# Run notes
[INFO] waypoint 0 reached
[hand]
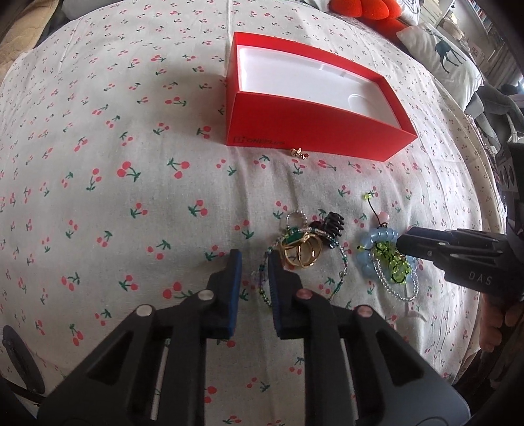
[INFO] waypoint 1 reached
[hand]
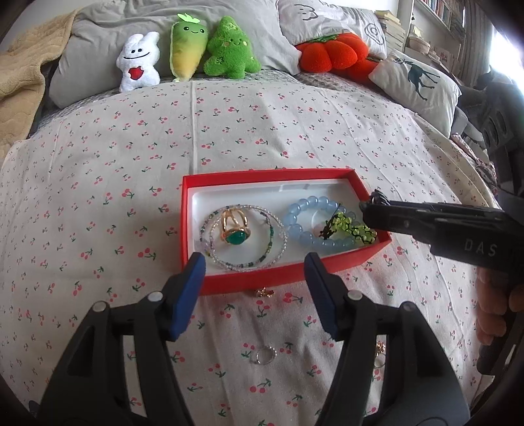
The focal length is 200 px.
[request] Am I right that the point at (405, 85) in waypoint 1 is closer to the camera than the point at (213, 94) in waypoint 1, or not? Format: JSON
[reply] {"value": false}
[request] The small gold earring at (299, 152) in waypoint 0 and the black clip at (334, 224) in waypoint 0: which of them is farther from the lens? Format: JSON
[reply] {"value": "small gold earring"}
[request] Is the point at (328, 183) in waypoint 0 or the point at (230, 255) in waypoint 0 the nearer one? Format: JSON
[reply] {"value": "point at (230, 255) in waypoint 0"}
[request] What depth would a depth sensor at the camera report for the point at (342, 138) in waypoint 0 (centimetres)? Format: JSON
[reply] {"value_cm": 14.9}
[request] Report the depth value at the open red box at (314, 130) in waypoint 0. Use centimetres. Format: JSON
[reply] {"value_cm": 13.9}
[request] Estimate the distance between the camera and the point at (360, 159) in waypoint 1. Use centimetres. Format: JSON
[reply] {"value_cm": 31.2}
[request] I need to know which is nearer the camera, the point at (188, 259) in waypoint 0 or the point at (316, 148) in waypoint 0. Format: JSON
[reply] {"value": "point at (188, 259) in waypoint 0"}
